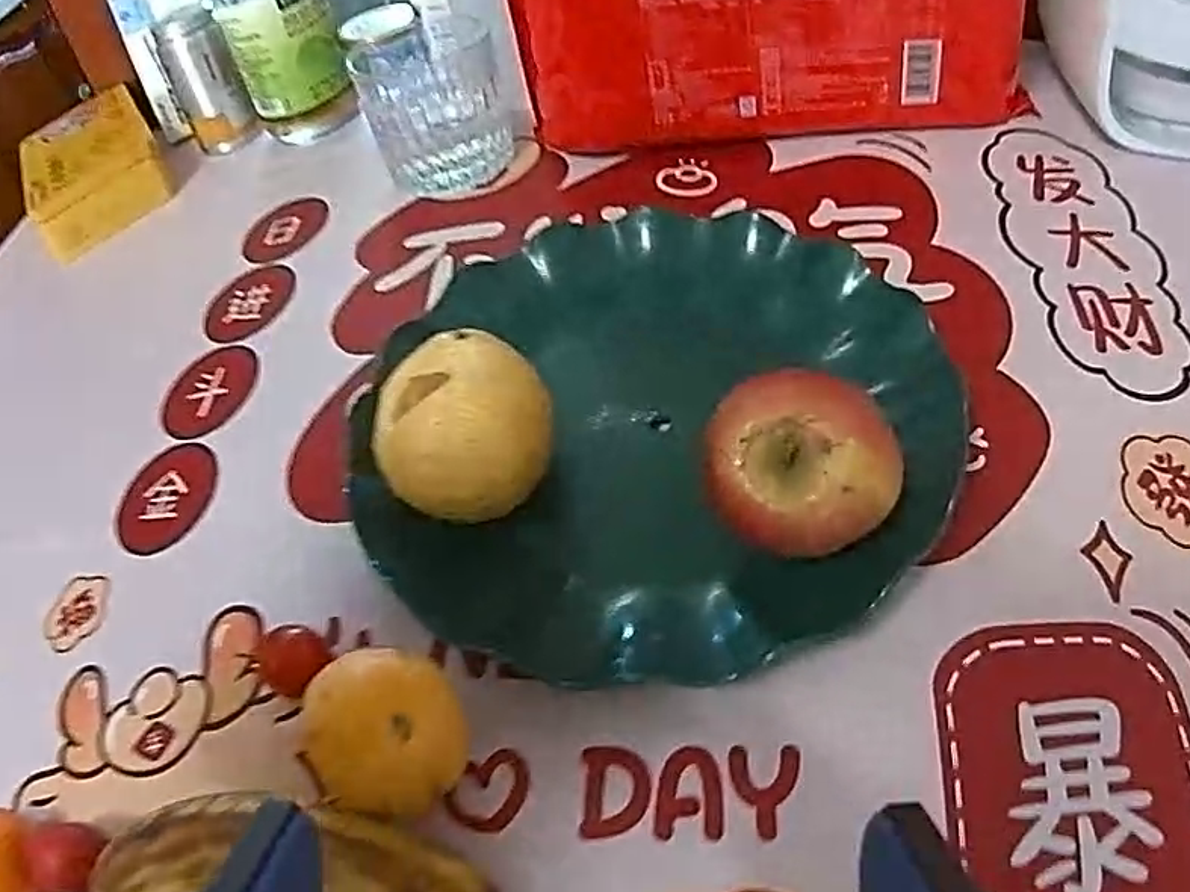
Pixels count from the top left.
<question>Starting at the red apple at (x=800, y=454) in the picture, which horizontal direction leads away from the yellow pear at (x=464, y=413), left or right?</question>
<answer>right</answer>
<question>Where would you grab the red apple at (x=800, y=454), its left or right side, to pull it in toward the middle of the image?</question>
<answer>left</answer>
